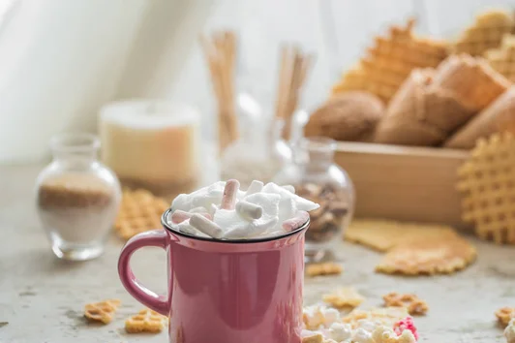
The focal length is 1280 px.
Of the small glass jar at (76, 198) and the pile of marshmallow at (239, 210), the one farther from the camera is the small glass jar.
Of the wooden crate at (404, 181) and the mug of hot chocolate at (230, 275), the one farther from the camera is the wooden crate.
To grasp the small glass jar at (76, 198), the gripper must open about 6.2 cm.
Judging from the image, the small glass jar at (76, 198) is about 9.3 cm long.
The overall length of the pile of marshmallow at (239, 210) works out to 8.6 cm.
